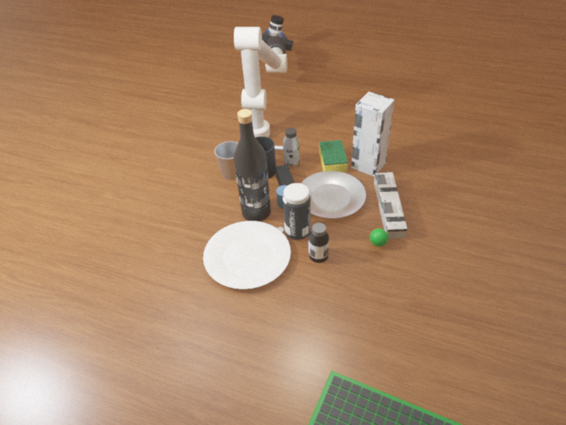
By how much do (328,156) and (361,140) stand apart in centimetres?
10.9

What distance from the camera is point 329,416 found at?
2.874 feet

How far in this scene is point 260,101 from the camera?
137.8cm

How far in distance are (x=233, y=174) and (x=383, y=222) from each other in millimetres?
428

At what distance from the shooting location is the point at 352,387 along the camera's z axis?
0.907 m

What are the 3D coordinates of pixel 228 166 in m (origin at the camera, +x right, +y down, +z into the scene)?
(-0.145, -0.124, 1.308)

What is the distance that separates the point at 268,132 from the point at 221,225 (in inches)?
14.88

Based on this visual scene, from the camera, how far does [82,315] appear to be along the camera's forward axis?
3.494 feet

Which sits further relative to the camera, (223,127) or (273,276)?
(223,127)

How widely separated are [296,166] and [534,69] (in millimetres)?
962

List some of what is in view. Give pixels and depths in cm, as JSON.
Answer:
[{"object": "block", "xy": [284, 176], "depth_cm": 129.5}, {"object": "plate", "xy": [335, 194], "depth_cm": 129.0}, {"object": "box", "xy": [390, 205], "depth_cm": 120.7}]

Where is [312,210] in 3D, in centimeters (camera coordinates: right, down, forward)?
(7.4, -0.6, 124.0)

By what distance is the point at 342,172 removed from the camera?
52.44 inches

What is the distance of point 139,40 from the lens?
1.969m

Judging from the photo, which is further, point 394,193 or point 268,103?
point 268,103

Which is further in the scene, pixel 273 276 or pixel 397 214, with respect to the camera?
pixel 397 214

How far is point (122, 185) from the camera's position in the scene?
1359mm

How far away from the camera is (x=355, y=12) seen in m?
2.063
